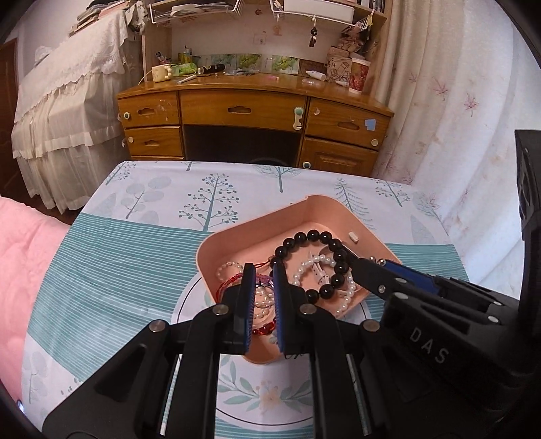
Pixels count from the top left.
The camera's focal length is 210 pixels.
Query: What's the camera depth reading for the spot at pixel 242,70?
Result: 833 mm.
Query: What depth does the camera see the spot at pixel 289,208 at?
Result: 233 mm.
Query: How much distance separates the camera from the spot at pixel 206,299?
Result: 192 mm.
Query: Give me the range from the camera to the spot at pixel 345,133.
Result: 724 mm.
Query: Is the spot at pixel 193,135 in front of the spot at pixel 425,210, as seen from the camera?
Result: No.
